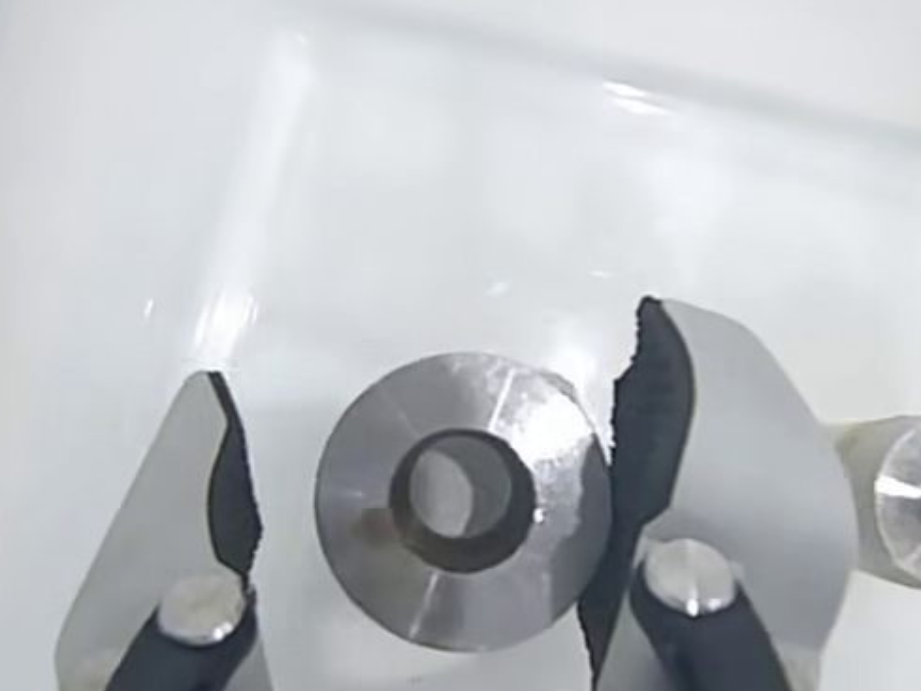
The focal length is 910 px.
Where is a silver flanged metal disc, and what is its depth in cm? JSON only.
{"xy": [460, 482], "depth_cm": 11.5}
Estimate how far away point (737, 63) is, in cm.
15.6
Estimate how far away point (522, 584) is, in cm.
11.4
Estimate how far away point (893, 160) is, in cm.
16.6
